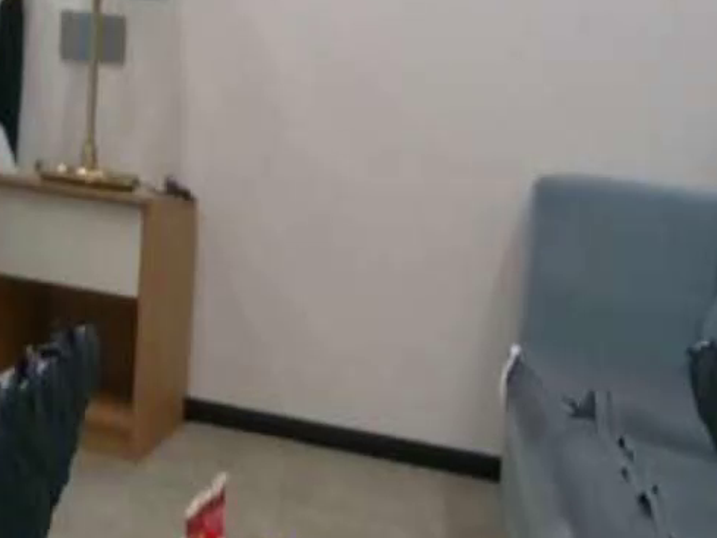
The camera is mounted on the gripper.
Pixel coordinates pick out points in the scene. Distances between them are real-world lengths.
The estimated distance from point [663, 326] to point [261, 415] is ninety-eight centimetres.
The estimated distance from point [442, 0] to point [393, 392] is seventy-three centimetres.
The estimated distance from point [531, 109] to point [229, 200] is seventy-seven centimetres.
